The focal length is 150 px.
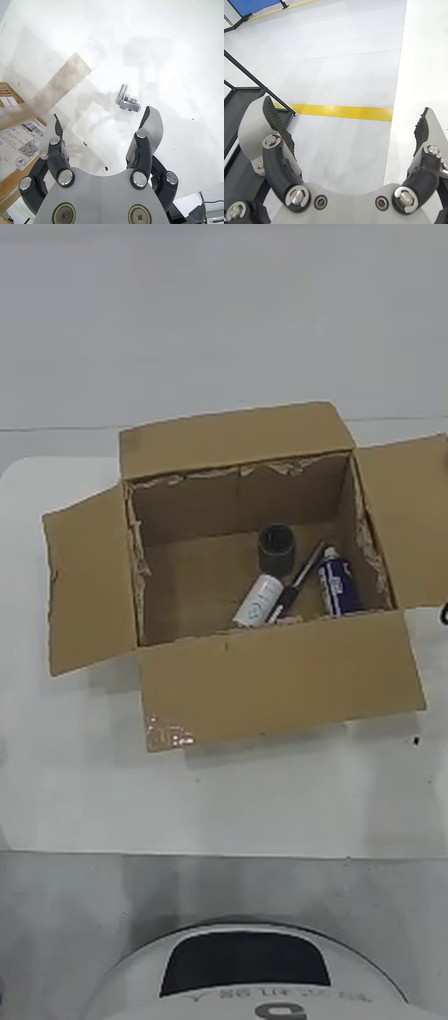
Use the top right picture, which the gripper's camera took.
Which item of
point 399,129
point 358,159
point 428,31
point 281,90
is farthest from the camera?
point 281,90

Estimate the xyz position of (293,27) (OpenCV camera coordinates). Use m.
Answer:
(-0.669, -1.308, 2.217)

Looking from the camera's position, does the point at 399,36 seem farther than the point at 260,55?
No

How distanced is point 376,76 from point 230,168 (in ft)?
4.20

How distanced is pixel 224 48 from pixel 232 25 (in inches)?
43.84

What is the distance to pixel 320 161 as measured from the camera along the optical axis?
3.139 ft

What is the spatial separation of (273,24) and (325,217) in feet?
10.80

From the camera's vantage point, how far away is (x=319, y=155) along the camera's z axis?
98.0cm

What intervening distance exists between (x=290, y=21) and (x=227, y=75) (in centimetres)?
131.3

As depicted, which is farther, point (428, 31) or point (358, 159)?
point (358, 159)

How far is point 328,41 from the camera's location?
1.65 metres

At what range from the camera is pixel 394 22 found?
1.40m

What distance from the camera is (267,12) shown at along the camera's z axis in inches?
127.79

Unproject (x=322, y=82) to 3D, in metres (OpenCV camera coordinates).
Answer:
(-0.118, -0.260, 1.313)

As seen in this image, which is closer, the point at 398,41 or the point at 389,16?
the point at 398,41

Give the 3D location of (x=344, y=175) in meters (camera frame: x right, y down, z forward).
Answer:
(0.049, 0.364, 0.863)

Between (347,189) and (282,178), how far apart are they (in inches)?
33.37

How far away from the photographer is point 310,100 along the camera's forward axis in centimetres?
125.6

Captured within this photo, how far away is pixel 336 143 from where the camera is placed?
978mm

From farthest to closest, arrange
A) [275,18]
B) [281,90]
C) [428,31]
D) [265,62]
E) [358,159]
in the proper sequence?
[275,18] → [265,62] → [281,90] → [358,159] → [428,31]

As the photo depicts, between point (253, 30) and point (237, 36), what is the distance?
439mm

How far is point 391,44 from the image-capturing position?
1.25 meters

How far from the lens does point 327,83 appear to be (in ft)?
4.22
